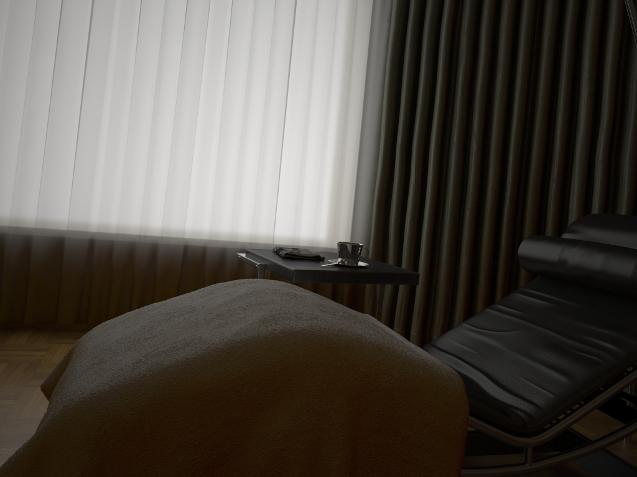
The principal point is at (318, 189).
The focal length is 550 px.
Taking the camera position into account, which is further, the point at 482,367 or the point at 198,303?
the point at 482,367

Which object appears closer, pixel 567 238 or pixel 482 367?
pixel 482 367

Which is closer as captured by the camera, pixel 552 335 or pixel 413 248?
pixel 552 335

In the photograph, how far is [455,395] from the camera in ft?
3.69

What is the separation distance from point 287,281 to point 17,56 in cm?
170

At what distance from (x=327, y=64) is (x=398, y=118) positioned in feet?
1.59

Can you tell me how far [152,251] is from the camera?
9.00 ft

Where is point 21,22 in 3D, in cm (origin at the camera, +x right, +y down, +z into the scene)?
(-138, -77, 255)

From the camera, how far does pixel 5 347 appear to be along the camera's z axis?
2306 mm

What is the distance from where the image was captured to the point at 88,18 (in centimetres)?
264

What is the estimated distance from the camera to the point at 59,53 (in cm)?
257

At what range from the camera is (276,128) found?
2884 mm

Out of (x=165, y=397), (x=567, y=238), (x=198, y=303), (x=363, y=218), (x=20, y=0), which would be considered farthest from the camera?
(x=363, y=218)

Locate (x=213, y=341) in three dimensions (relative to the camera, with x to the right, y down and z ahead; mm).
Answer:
(-201, 292, 1048)

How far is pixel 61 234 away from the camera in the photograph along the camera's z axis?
2631mm

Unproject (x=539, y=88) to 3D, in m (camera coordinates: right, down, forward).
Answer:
(1.05, -0.48, 2.62)

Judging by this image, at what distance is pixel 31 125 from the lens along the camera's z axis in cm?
255

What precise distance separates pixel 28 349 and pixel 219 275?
913 millimetres

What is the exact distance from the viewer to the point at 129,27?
105 inches

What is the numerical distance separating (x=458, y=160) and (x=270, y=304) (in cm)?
173

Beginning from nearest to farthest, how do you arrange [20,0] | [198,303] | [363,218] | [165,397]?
[165,397] < [198,303] < [20,0] < [363,218]

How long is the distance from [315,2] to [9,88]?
5.12 ft

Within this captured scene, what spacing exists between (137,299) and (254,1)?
1.61m
